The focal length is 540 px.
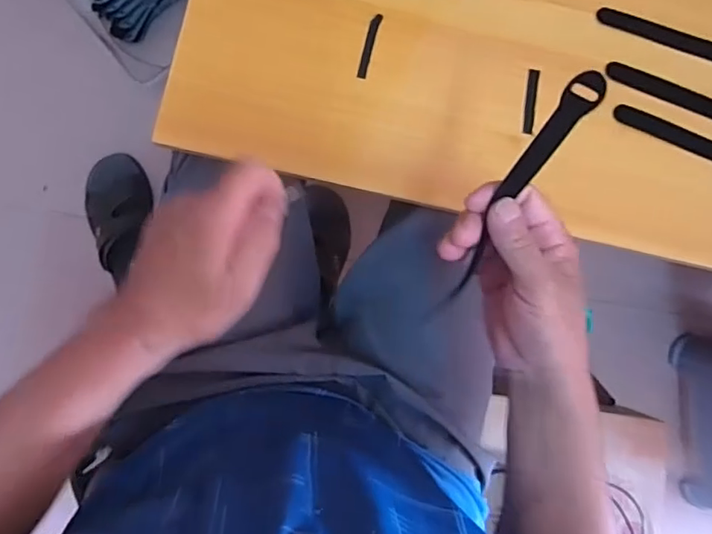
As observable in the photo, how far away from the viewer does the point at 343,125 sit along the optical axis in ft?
1.520

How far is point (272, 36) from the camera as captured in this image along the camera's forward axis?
44.9 centimetres

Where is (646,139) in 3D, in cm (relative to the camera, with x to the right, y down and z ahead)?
(27.2, -12.0, 49.5)

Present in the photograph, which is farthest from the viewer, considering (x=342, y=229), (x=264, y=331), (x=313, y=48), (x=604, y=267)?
(x=604, y=267)

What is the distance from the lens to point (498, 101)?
47.8 centimetres

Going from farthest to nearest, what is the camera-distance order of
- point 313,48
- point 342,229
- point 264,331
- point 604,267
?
point 604,267 > point 342,229 > point 264,331 > point 313,48

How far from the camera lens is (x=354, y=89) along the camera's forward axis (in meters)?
0.463

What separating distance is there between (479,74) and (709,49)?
0.789ft

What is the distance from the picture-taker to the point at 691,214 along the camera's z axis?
1.694 ft

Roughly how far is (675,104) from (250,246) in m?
0.439

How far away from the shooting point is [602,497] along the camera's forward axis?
37.1cm

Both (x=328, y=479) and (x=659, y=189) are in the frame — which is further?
(x=659, y=189)

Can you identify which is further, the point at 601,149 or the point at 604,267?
the point at 604,267

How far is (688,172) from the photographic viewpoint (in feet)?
1.662

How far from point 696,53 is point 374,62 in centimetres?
32.4

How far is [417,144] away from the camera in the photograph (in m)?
0.474

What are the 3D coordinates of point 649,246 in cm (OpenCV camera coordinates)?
(28.7, -2.1, 52.6)

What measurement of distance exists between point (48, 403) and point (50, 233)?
80.8cm

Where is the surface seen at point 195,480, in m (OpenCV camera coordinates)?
(-0.100, 0.131, 0.351)

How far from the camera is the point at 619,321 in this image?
110.4 cm

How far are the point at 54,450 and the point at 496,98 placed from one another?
0.427 metres

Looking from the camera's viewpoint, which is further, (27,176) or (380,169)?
(27,176)

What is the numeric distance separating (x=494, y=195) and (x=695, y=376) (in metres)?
0.857
